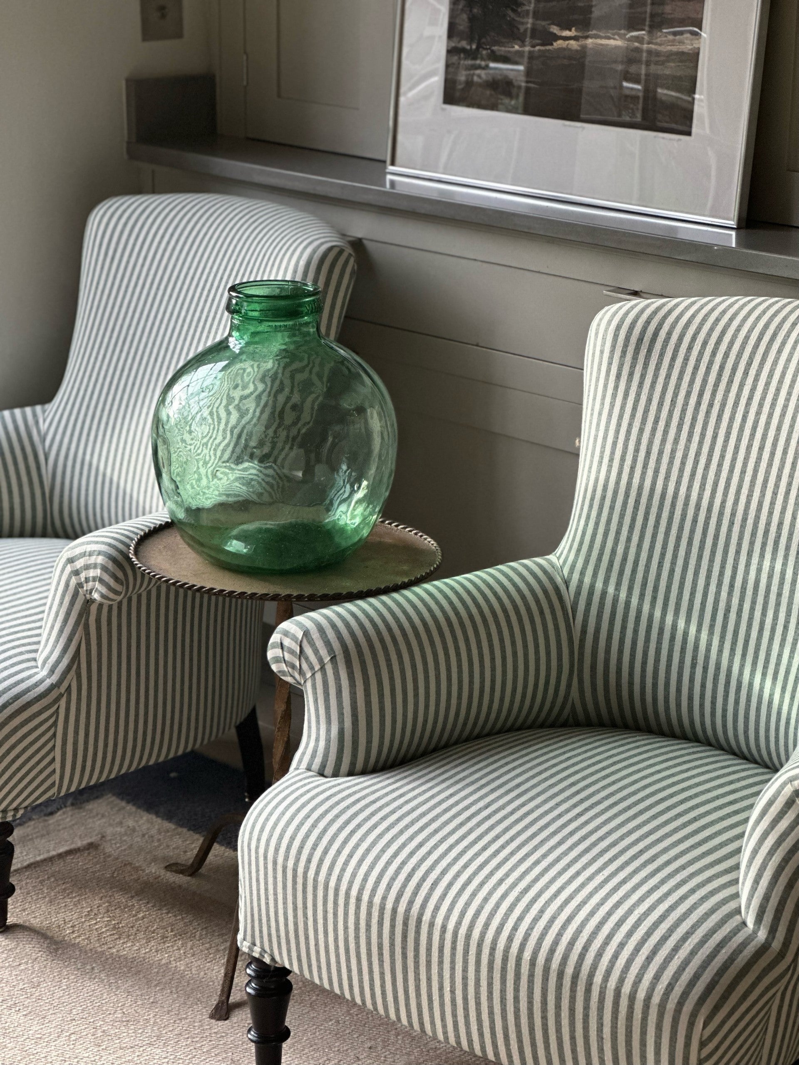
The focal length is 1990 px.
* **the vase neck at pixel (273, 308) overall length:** 0.11 m
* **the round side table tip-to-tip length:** 0.65 m
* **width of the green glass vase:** 0.29 m
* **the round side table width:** 0.37 m
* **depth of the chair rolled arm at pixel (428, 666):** 2.36 m
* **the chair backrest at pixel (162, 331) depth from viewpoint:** 3.05 m
